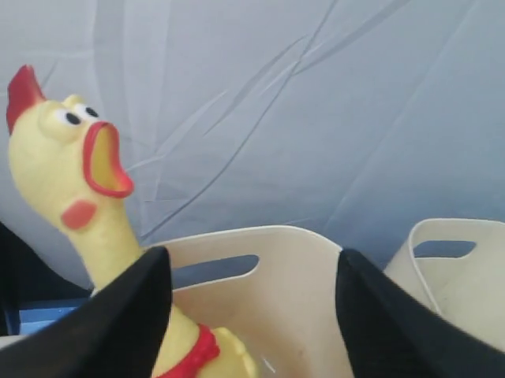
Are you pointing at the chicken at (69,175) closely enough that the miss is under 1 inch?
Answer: No
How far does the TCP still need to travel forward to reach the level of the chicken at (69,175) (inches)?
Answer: 2.6 inches
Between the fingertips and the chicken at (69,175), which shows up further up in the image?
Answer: The chicken at (69,175)
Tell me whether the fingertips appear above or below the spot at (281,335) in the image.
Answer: Above
